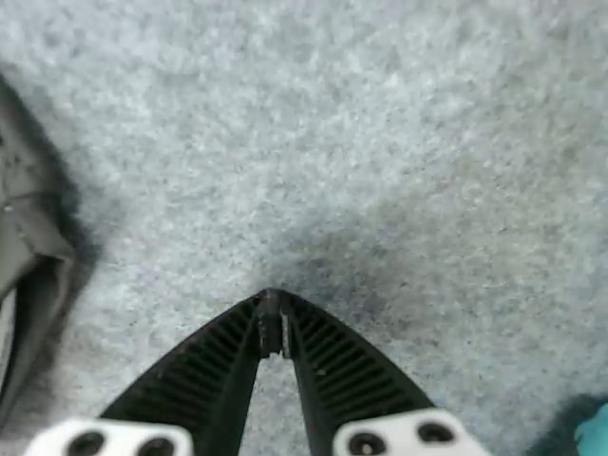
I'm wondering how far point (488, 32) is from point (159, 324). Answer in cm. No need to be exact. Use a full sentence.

The estimated distance from point (488, 32) to point (159, 324) is 11 cm.

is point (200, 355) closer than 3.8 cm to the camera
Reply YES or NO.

NO

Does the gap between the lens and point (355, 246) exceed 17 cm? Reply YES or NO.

NO

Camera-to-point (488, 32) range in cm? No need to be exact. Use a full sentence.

Relative to the camera, point (488, 32) sits at a depth of 9 cm.

